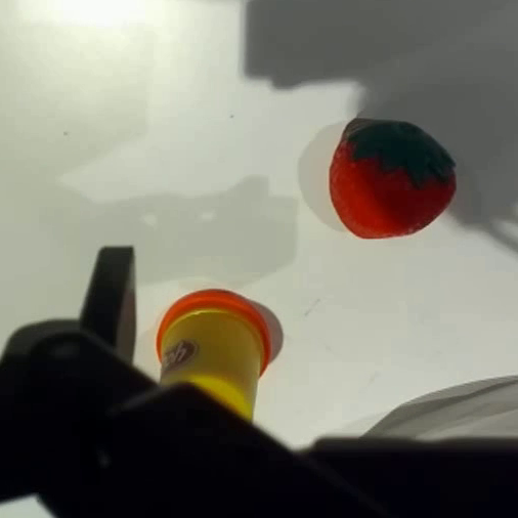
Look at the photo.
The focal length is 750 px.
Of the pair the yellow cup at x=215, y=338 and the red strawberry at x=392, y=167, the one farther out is the yellow cup.
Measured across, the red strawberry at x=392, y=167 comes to 4.4 centimeters.
